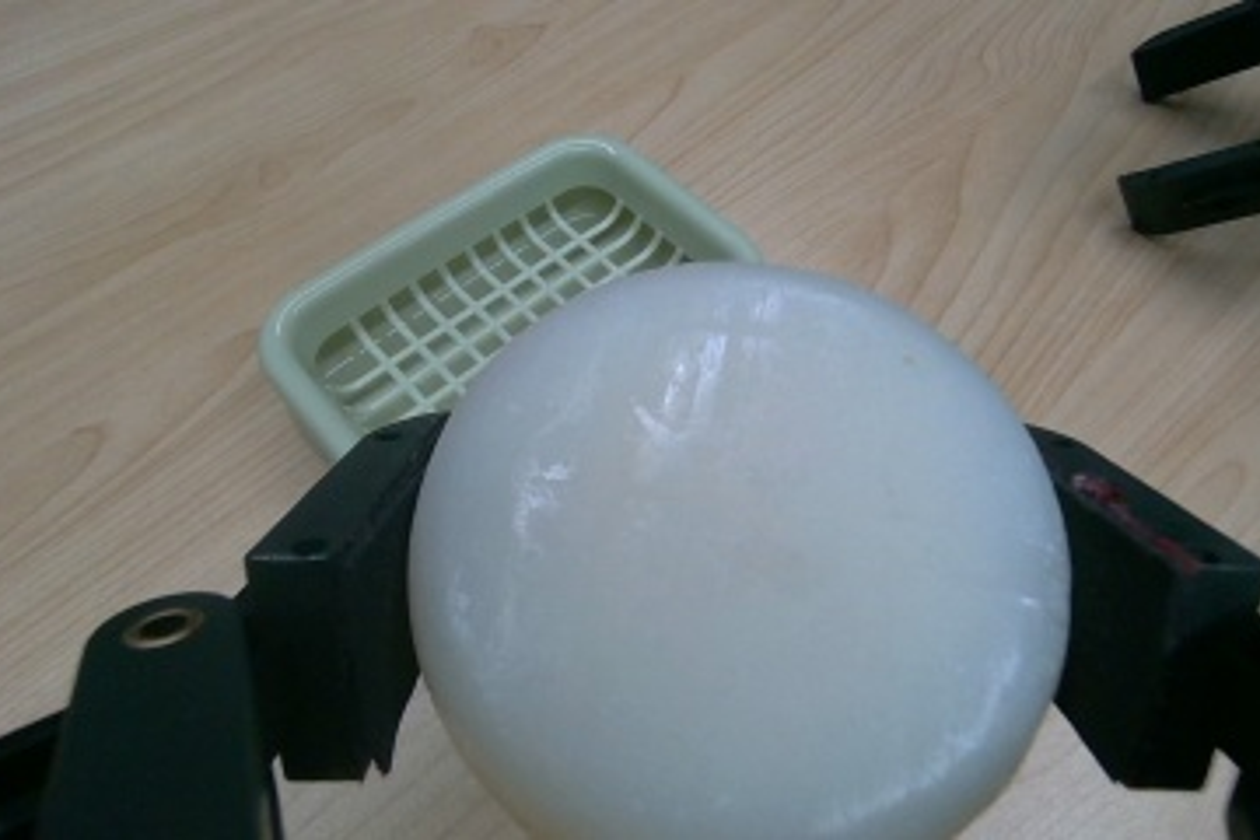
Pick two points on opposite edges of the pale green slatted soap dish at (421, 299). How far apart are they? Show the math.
True size ≈ 12.1 cm
Edges: (275, 382), (680, 189)
Size in pixels = sqrt((680 - 275)^2 + (382 - 189)^2) = 449 px
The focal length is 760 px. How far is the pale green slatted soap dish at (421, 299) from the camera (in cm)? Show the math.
Distance = focal length * true size / size in pixels = 760 * 12.1 / 449 = 20.5 cm
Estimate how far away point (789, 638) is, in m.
0.065
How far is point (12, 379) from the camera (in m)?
0.218
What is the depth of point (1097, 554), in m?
0.075
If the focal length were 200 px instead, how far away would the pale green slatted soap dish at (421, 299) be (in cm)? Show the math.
Distance = focal length * true size / size in pixels = 200 * 12.1 / 449 = 5.4 cm
